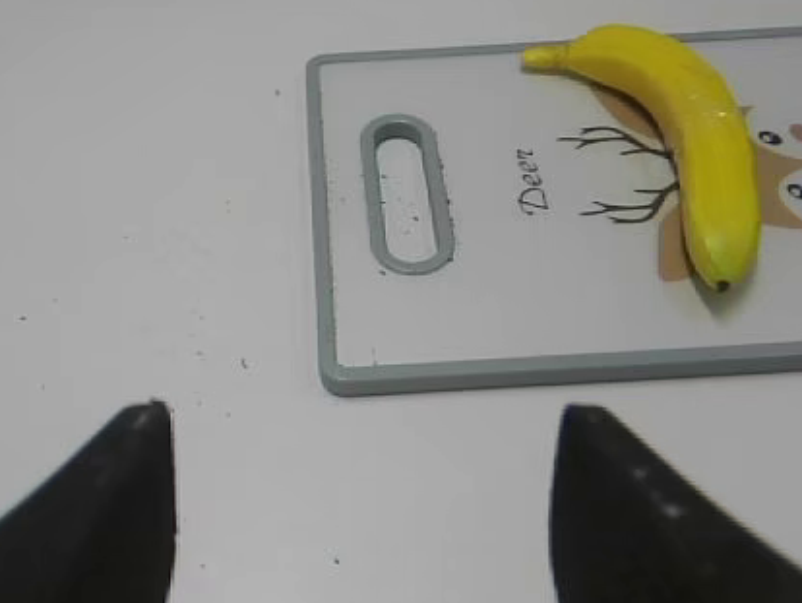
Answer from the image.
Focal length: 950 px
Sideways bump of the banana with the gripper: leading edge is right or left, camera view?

right

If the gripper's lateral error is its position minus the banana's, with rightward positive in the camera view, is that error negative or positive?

negative

